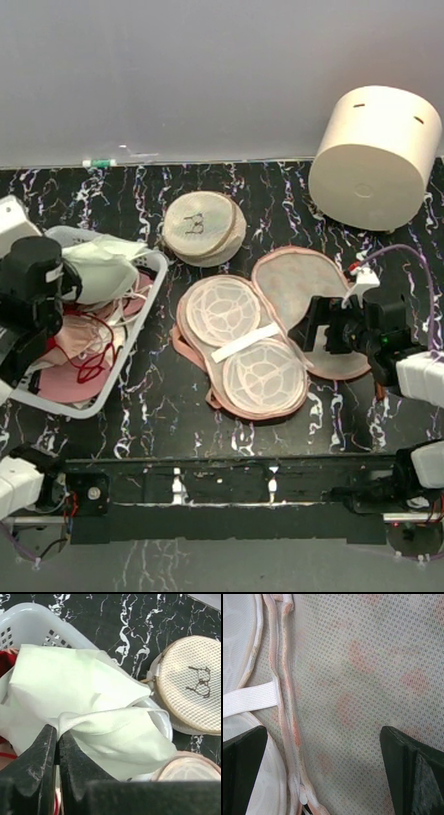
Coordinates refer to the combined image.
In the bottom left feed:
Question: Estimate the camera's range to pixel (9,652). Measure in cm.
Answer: 32.4

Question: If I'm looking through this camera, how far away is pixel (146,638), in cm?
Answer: 53.2

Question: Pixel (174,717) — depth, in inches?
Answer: 17.2

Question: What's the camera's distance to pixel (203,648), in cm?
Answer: 46.9

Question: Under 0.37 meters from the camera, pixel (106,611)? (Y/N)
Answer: N

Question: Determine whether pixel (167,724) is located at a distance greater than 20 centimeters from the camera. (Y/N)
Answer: Y

